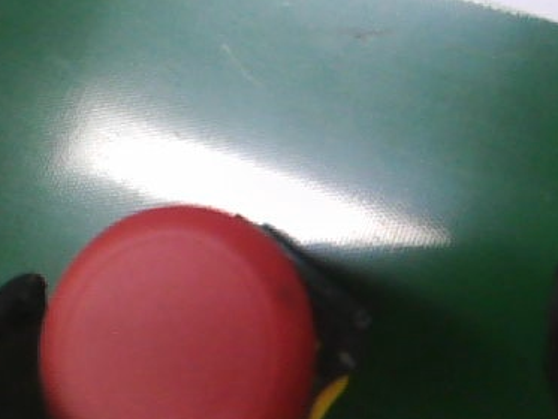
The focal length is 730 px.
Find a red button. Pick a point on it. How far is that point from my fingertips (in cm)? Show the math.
Where the fingertips would meet: pixel (314, 327), depth ≈ 11.7 cm
Red button: pixel (178, 344), depth ≈ 8.8 cm
Ahead = object depth - fingertip depth = 8.8 - 11.7 = -2.9 cm
Right of the fingertips ≈ -1.7 cm
Down from the fingertips ≈ -0.6 cm
Distance = √(ahead² + right² + down²) = √((-2.9)² + (-1.7)² + (-0.6)²) = 3.4 cm
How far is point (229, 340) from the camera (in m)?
0.088
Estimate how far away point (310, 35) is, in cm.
18.2
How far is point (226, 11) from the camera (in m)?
0.186
